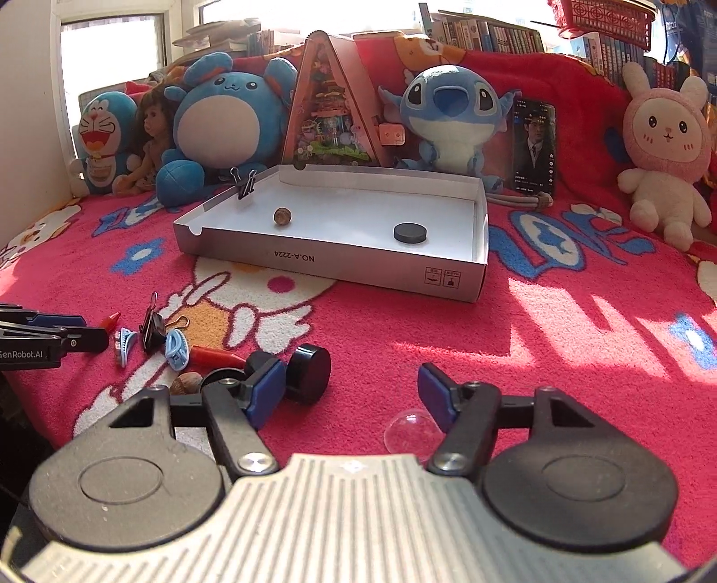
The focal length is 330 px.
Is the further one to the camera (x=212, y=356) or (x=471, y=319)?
(x=471, y=319)

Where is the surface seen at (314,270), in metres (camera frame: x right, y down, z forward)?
(-0.033, -0.013, 0.275)

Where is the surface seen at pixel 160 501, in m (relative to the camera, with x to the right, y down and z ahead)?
(-0.032, 0.036, 0.040)

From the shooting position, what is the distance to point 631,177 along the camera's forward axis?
366 millimetres

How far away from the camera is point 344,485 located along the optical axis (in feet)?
0.17

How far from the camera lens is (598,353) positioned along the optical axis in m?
0.19

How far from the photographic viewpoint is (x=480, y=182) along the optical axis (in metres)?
0.39

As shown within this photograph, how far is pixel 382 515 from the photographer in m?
0.04

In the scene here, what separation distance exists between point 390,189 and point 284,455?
14.69 inches

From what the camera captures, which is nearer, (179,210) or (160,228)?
(160,228)

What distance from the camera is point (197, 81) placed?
0.45 metres

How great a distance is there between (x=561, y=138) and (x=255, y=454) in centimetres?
57.9

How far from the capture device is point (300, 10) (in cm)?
63.7

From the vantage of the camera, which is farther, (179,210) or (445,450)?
(179,210)

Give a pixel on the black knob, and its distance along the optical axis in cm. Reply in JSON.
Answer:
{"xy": [309, 372], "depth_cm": 15.2}

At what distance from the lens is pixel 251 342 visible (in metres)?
0.22

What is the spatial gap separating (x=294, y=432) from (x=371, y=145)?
0.41m

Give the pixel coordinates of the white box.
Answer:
(340,233)

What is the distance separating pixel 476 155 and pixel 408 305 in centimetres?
30.6
